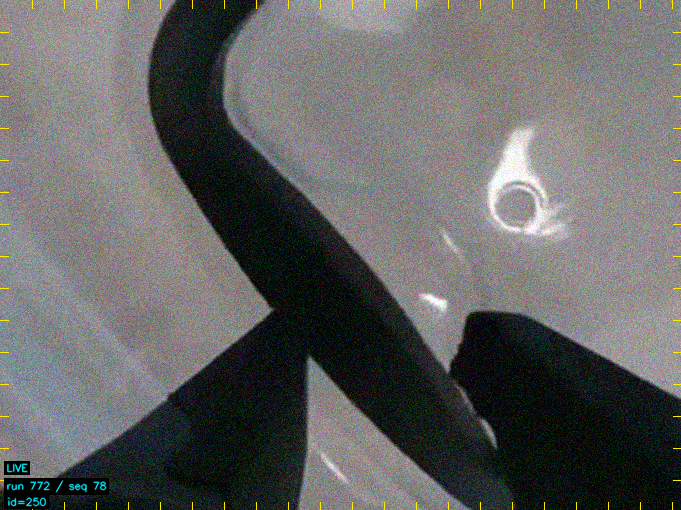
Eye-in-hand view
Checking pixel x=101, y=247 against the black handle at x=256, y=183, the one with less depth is the black handle at x=256, y=183.
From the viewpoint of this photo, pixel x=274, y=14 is 24.4 cm away.
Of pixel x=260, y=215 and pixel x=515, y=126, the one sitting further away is pixel x=515, y=126.
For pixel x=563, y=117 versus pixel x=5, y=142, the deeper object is pixel x=5, y=142.
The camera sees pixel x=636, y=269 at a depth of 25.4 cm.
